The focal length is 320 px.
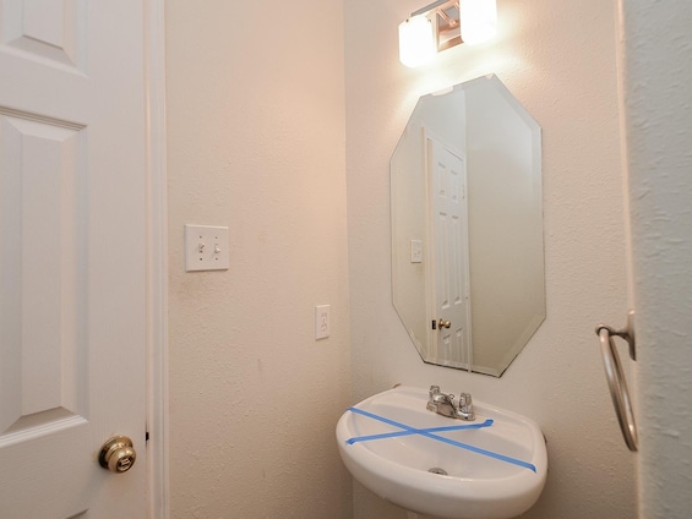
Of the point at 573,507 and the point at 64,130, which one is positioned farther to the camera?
the point at 573,507

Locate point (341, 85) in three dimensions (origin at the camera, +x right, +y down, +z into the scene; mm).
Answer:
(-19, -707, 1296)

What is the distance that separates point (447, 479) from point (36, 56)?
1.18 m

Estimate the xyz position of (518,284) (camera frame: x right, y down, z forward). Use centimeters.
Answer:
(51, 7, 94)

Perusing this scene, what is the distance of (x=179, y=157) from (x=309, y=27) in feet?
2.42

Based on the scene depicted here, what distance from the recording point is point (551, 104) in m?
0.87

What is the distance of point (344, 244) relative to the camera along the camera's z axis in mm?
1295

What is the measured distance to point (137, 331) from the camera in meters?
0.73

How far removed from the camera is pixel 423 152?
113 centimetres

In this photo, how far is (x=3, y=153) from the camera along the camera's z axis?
23.1 inches

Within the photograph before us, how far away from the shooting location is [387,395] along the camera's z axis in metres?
1.10

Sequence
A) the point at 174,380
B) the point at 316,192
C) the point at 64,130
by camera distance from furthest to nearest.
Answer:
the point at 316,192, the point at 174,380, the point at 64,130

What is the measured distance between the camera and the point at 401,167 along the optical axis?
1172mm

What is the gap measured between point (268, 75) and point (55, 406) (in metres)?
1.02

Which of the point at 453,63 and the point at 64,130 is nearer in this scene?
the point at 64,130

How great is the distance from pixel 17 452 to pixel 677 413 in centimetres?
93

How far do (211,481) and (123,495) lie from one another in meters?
0.22

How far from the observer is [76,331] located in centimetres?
66

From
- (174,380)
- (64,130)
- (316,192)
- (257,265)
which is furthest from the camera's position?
(316,192)

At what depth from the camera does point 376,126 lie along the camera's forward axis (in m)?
1.23

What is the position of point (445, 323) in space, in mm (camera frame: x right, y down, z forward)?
(338, 218, 1088)

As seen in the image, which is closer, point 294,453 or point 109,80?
point 109,80

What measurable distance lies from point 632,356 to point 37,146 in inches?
38.1
